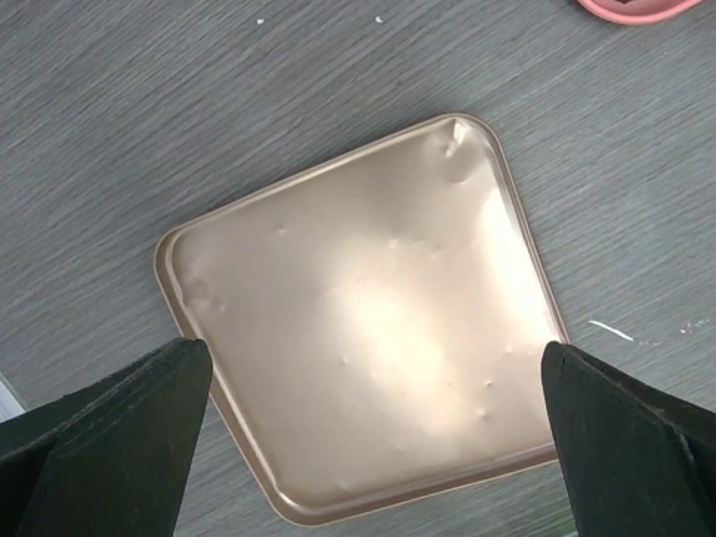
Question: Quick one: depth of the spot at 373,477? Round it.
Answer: It's roughly 0.33 metres from the lens.

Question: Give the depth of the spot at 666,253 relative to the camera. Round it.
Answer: About 0.27 metres.

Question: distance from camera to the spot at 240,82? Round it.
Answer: I'd estimate 0.28 metres.

